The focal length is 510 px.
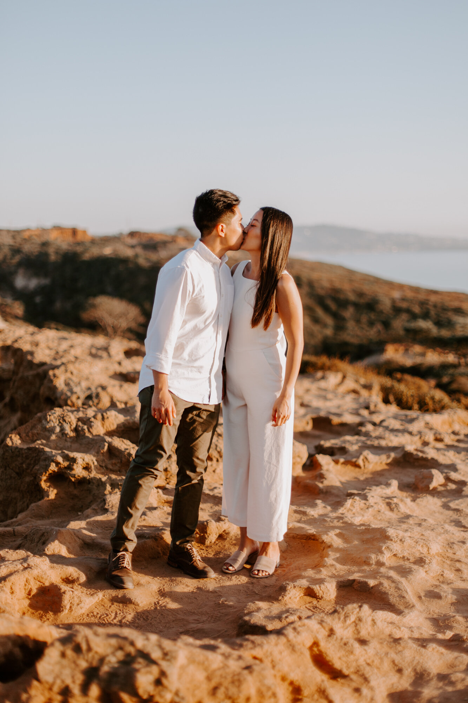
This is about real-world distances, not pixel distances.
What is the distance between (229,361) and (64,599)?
145 centimetres

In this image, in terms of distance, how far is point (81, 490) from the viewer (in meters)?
3.71

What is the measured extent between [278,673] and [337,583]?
3.13ft

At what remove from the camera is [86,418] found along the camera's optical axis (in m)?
4.28

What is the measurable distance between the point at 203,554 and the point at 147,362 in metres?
1.29

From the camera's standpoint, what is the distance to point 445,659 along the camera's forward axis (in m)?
1.98

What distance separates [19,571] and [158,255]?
136 feet

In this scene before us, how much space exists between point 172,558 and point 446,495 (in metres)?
2.52

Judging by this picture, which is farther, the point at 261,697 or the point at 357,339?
the point at 357,339

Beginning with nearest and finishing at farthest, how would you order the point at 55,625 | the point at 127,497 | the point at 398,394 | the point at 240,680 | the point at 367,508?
the point at 240,680, the point at 55,625, the point at 127,497, the point at 367,508, the point at 398,394

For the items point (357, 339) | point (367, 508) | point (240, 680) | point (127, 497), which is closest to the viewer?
point (240, 680)

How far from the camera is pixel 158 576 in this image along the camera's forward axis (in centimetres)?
272

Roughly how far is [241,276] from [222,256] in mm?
160

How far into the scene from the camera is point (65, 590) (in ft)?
7.61

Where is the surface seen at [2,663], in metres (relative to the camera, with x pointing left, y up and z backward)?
(0.74, -1.00, -1.63)

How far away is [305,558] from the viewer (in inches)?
121

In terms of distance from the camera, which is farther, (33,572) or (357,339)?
(357,339)

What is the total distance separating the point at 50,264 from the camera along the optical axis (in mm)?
39156

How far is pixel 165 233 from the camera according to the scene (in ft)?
190

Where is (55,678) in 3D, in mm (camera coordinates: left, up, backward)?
(531, -973, -1514)

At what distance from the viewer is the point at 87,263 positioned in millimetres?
38469

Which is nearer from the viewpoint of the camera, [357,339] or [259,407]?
[259,407]

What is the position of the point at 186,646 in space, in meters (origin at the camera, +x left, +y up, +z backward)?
(0.15, -0.94, -1.62)
